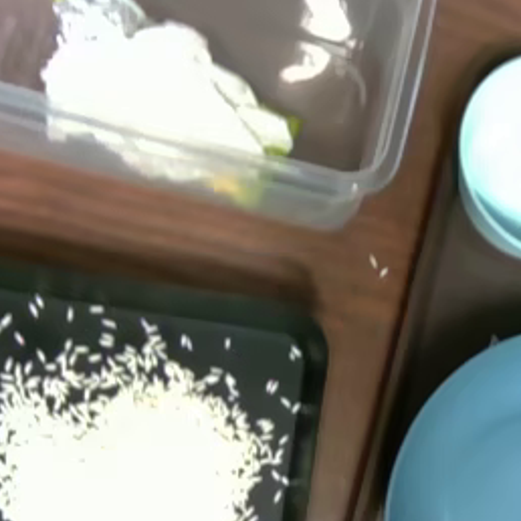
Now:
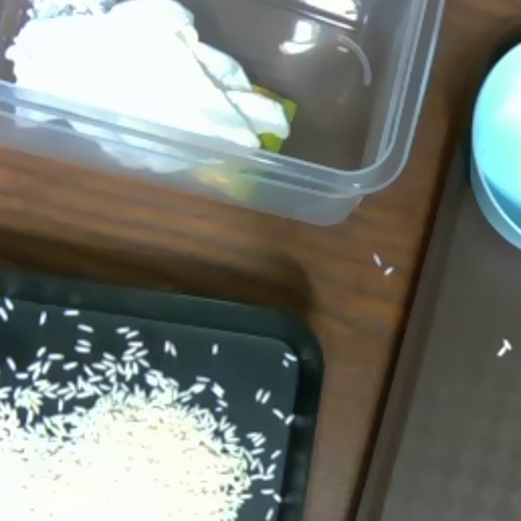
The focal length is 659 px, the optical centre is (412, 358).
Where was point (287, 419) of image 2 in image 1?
[294, 407]
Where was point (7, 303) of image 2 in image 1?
[37, 300]
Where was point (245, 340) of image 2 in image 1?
[255, 335]
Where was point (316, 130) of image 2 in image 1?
[317, 142]
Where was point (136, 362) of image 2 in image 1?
[155, 355]
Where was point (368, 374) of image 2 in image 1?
[367, 366]
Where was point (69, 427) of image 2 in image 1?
[93, 414]
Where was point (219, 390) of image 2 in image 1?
[231, 381]
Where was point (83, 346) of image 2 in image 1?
[107, 340]
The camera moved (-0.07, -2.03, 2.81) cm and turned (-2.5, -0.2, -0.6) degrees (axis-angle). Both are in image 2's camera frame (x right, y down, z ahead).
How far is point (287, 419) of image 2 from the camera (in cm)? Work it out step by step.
Same point in image 1: (294, 407)
Lens distortion: small
Corrected for the turn = (294, 407) rotated by (2.5, 0.2, 0.6) degrees = (296, 377)
Disparity in y = 377 - 419 = -42 px
Pixels from centre = 377 - 358 = 19 px
Depth = (focal length * move down - pixels from centre * move ahead) / disparity = (659 * (-2.03) - 19 * 2.81) / (-42) = (-1337.77 - 53.39) / (-42) = -1391.16 / (-42) = 33.1 cm
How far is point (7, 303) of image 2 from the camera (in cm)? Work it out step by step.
Same point in image 1: (37, 300)
Lens distortion: small
Corrected for the turn = (37, 300) rotated by (2.5, 0.2, 0.6) degrees = (39, 267)
Disparity in y = 267 - 303 = -36 px
Pixels from centre = 267 - 358 = -91 px
Depth = (focal length * move down - pixels from centre * move ahead) / disparity = (659 * (-2.03) - (-91) * 2.81) / (-36) = (-1337.77 - (-255.71)) / (-36) = -1082.06 / (-36) = 30.1 cm
